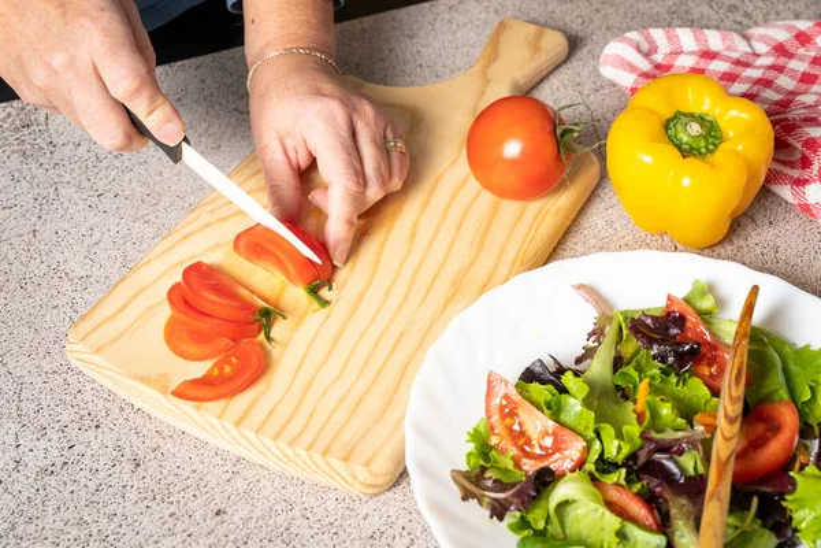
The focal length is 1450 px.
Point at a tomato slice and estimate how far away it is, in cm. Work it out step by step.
Position in the image: (528, 432)
Endpoints: (486, 395), (576, 469)
Span in the image = √((576 - 486)² + (469 - 395)²) = 117 px
Real span ≈ 6.3 cm
Distance = focal length · real span / span in the image = 1450 · 6.3 / 117 = 78.1 cm
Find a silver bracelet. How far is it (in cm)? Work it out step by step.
Position in the image: (286, 52)
Endpoints: (251, 67), (327, 55)
Span in the image = √((327 - 251)² + (67 - 55)²) = 77 px
Real span ≈ 5.4 cm
Distance = focal length · real span / span in the image = 1450 · 5.4 / 77 = 101.7 cm
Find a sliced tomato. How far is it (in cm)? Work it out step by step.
Position in the image: (286, 256)
Endpoints: (237, 234), (330, 277)
Span in the image = √((330 - 237)² + (277 - 234)²) = 102 px
Real span ≈ 6.5 cm
Distance = focal length · real span / span in the image = 1450 · 6.5 / 102 = 92.4 cm
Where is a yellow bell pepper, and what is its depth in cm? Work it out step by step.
Position in the image: (688, 158)
Endpoints: (667, 232), (712, 78)
Span in the image = √((712 - 667)² + (232 - 78)²) = 160 px
Real span ≈ 10.3 cm
Distance = focal length · real span / span in the image = 1450 · 10.3 / 160 = 93.3 cm
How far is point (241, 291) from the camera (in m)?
0.922
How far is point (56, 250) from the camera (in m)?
0.980
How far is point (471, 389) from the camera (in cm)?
83.5
